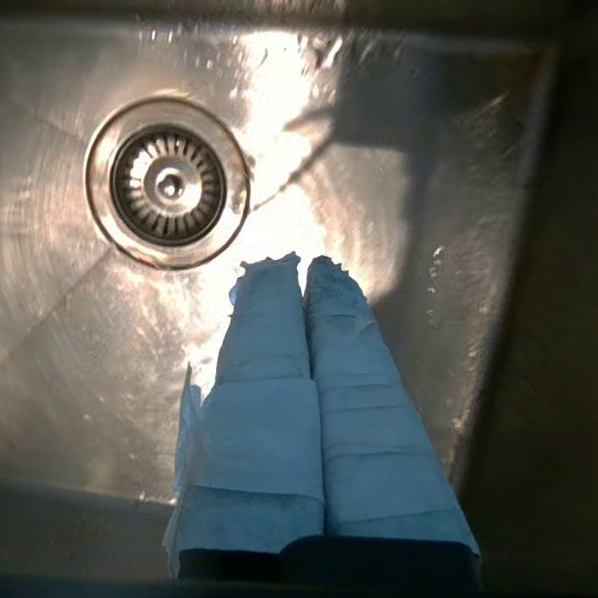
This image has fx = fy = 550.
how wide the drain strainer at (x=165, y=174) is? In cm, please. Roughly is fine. 12 cm
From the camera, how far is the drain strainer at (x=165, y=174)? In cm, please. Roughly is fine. 39 cm
